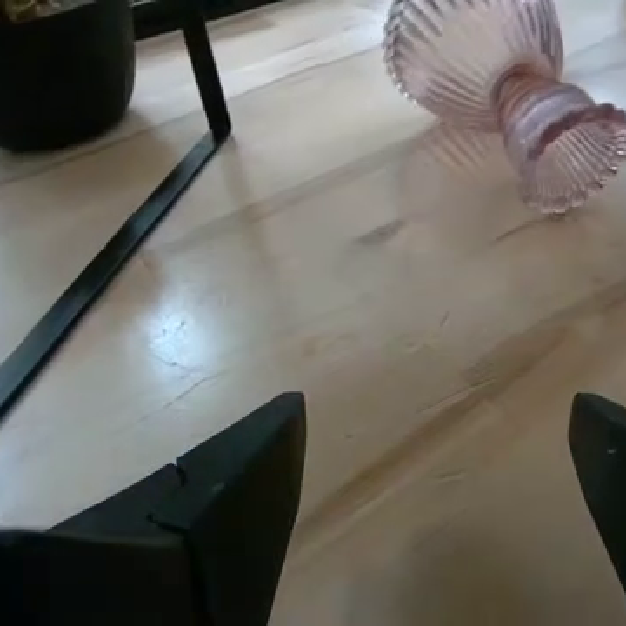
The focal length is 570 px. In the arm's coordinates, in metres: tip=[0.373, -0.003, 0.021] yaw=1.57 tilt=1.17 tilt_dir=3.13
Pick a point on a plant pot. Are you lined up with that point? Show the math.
Plant pot: pixel (26, 80)
Spot straight below the gripper: (434, 468)
Offset right in the image: about -0.157 m
Offset up in the image: about 0.164 m
Image right, in the arm's axes = (cos(yaw), sin(yaw)) = (cos(1.57), sin(1.57)) = (0.001, 1.000)
Image up, in the arm's axes = (-sin(yaw), cos(yaw)) = (-1.000, 0.001)
Move = offset right * image right + offset up * image up = -0.157 * (0.001, 1.000) + 0.164 * (-1.000, 0.001) = (-0.164, -0.157) m
Target = tip + move = (0.373, -0.003) + (-0.164, -0.157) = (0.209, -0.160) m
Distance to move = sqrt((-0.164)^2 + (-0.157)^2) = 0.227 m
Lined up (within 0.02 m)? 0.227 >= 0.02, so no
